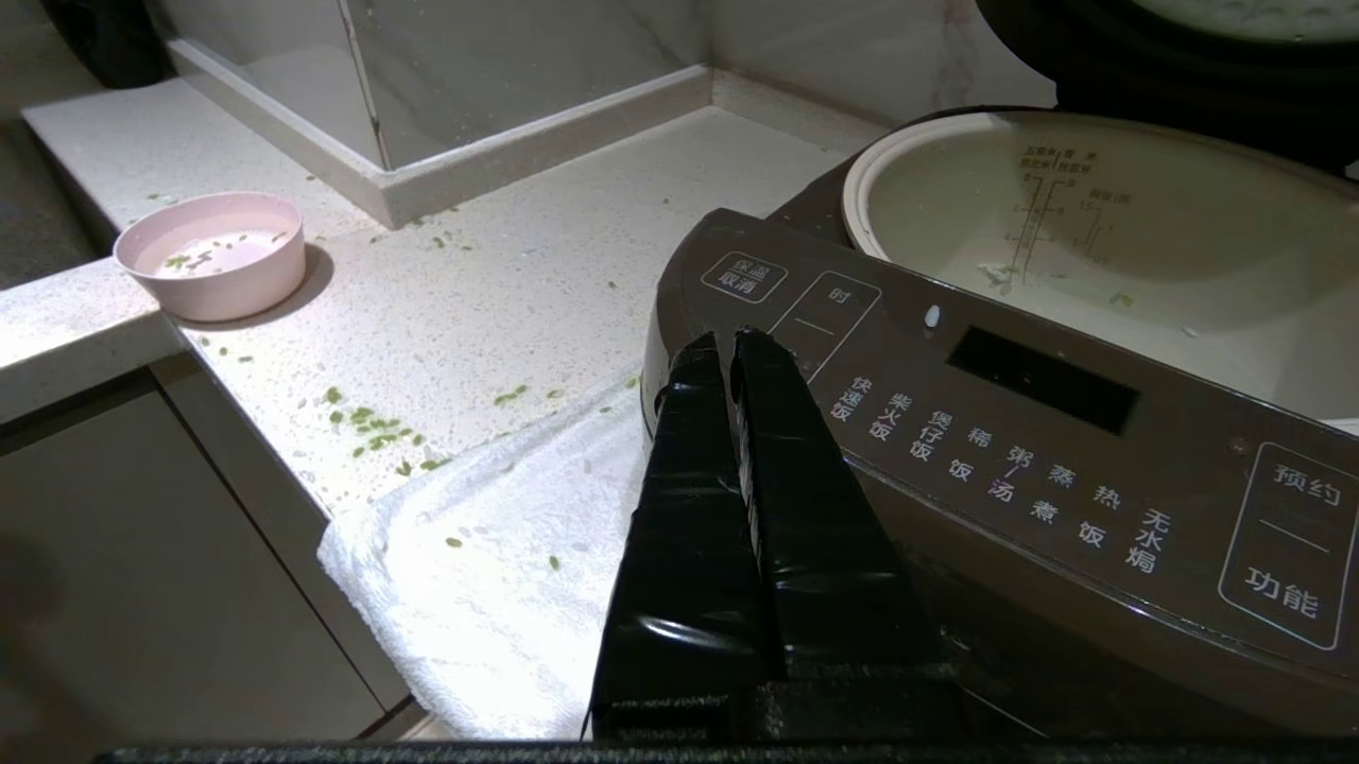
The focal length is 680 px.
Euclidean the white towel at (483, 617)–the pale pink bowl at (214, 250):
39 cm
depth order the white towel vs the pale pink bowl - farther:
the pale pink bowl
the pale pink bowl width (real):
12 cm
